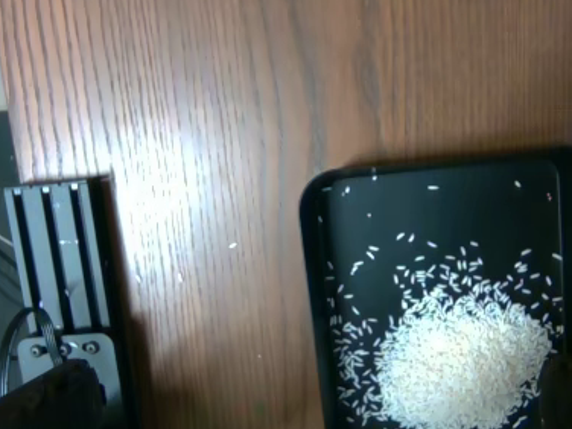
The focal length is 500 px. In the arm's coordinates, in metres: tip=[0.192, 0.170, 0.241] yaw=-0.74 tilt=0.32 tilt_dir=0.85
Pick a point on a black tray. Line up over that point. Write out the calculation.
Black tray: pixel (540, 215)
Where the gripper would land: (316, 208)
Error right in the picture ~ 0.156 m
Error up in the picture ~ -0.004 m
Picture right, in the arm's axes = (cos(yaw), sin(yaw)) = (cos(-0.74), sin(-0.74)) = (0.738, -0.674)
Picture up, in the arm's axes = (-sin(yaw), cos(yaw)) = (0.674, 0.738)
Move = error right * picture right + error up * picture up = 0.156 * (0.738, -0.674) + (-0.004) * (0.674, 0.738) = (0.112, -0.108) m
Goal = tip + move = (0.192, 0.170) + (0.112, -0.108) = (0.304, 0.062) m
Length of the move = sqrt(0.112**2 + (-0.108)**2) = 0.156 m
Lined up before moving (within 0.02 m)? 0.156 >= 0.02, so no
